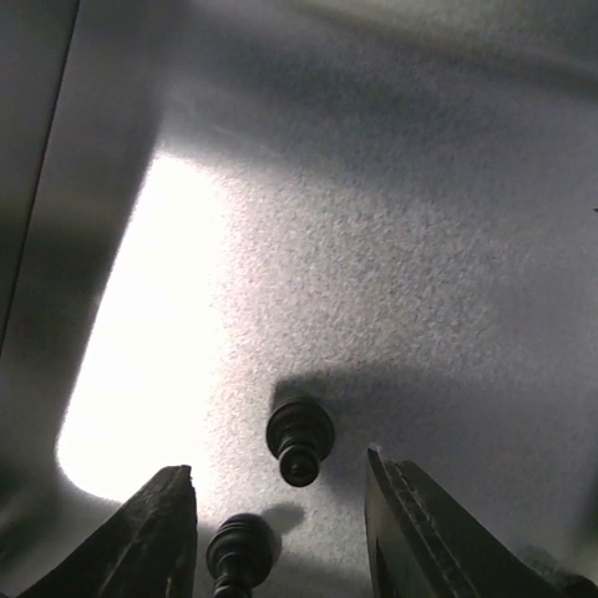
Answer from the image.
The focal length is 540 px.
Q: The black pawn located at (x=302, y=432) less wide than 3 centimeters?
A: Yes.
